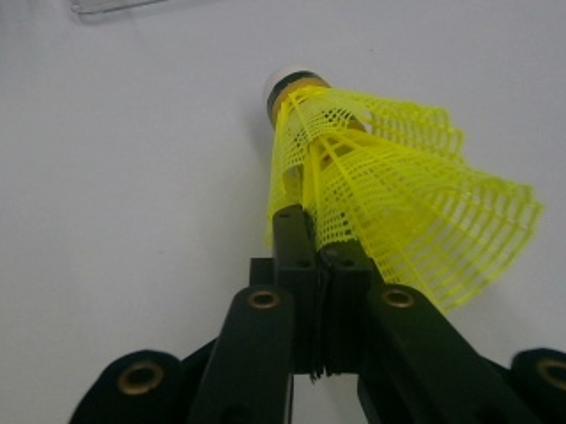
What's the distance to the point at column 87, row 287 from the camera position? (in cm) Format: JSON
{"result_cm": 12.2}
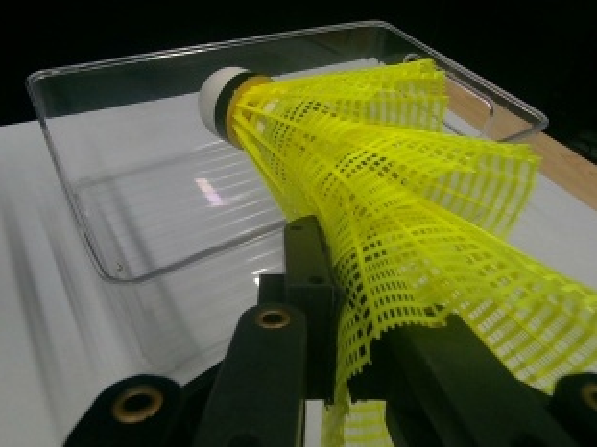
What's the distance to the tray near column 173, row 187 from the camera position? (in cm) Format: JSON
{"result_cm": 28.0}
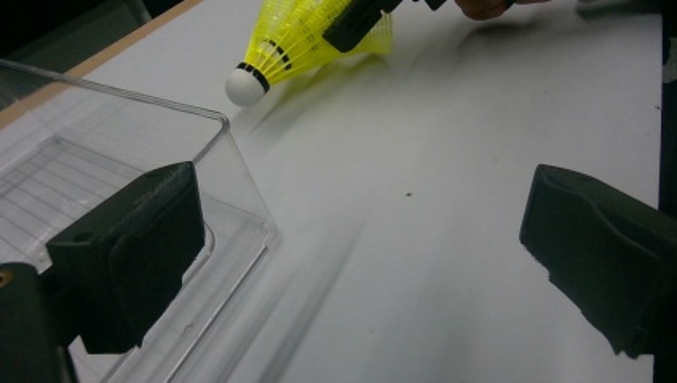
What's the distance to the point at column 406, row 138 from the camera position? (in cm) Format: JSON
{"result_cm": 22.7}
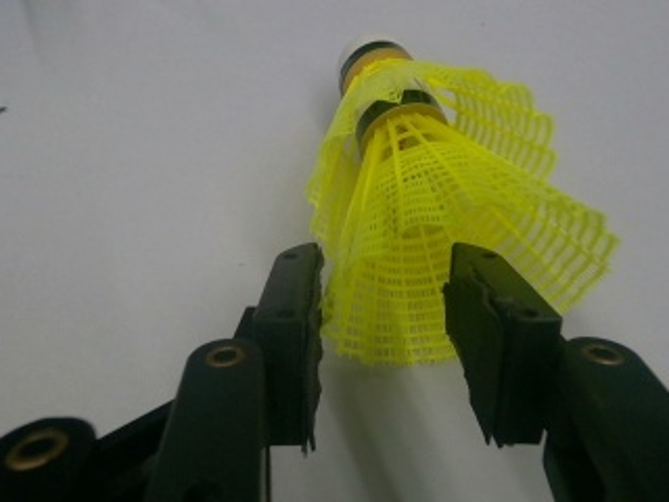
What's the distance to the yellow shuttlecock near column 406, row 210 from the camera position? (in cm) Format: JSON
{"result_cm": 7.9}
